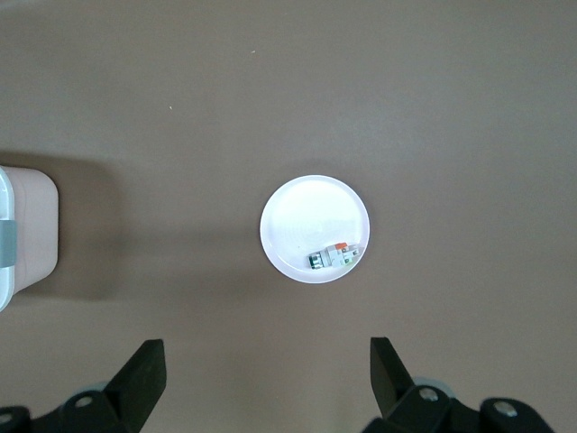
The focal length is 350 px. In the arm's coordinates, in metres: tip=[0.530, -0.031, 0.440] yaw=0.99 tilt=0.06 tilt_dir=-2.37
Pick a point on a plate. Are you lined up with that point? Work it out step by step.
Plate: at (313, 214)
Where the gripper would land: (297, 226)
Gap right in the picture ≈ 0.028 m
Gap up in the picture ≈ 0.021 m
Picture right, in the arm's axes = (cos(yaw), sin(yaw)) = (cos(0.99), sin(0.99)) = (0.549, 0.836)
Picture up, in the arm's axes = (-sin(yaw), cos(yaw)) = (-0.836, 0.549)
Move = gap right × picture right + gap up × picture up = 0.028 × (0.549, 0.836) + 0.021 × (-0.836, 0.549) = (-0.002, 0.035) m
Target = tip + move = (0.530, -0.031) + (-0.002, 0.035) = (0.528, 0.004) m
Length of the move = √((-0.002)² + 0.035²) = 0.035 m
Lined up (within 0.02 m)? 0.035 ≥ 0.02, so no
